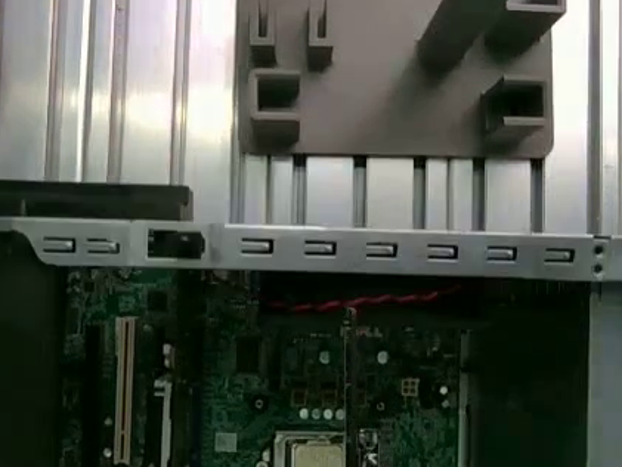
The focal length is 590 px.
lens-to-spot at pixel <130, 110> distance: 38 cm.
measured depth of the spot at pixel <272, 382>: 35 cm.
the spot at pixel <96, 84> distance from viewpoint: 38 cm.
